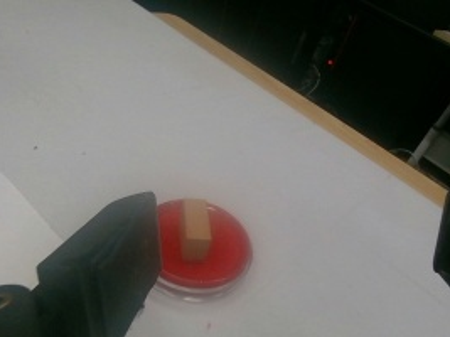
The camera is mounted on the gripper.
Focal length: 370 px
So the gripper opens to 3 cm. Is the little wooden block at pixel (196, 233) too wide for it?
(a) No
(b) Yes
a
Hey, how would you shift the little wooden block at pixel (196, 233) so it ends up where the round red ink dish at pixel (201, 280) is? Use the camera's left/right, up/down and forward/back.
(a) right by 0.2 cm, up by 2.9 cm, forward by 0.4 cm
(b) right by 0.2 cm, down by 2.9 cm, forward by 0.4 cm
b
